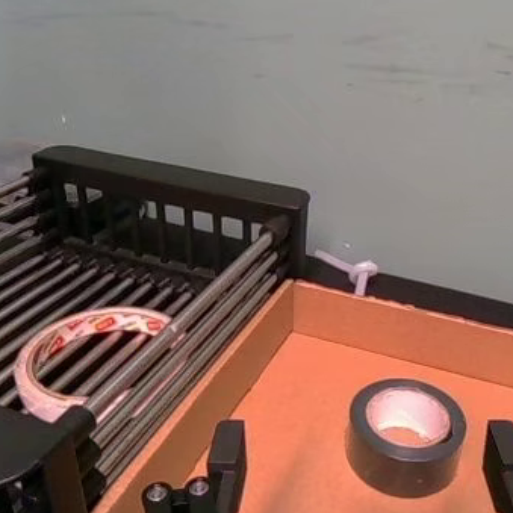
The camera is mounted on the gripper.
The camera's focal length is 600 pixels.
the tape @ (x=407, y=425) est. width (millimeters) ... 57
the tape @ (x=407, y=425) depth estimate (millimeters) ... 327
